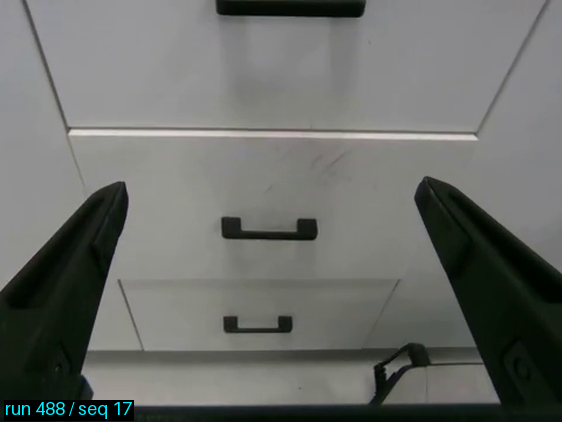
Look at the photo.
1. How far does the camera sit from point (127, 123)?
About 0.305 meters.
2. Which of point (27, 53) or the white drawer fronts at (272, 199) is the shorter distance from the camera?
Point (27, 53).
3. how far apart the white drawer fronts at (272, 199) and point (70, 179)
About 0.190 meters.
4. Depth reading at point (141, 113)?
About 0.300 meters.
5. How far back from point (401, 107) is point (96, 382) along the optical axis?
About 0.291 meters.
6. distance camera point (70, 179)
About 0.335 meters.
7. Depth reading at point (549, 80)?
About 0.323 meters.
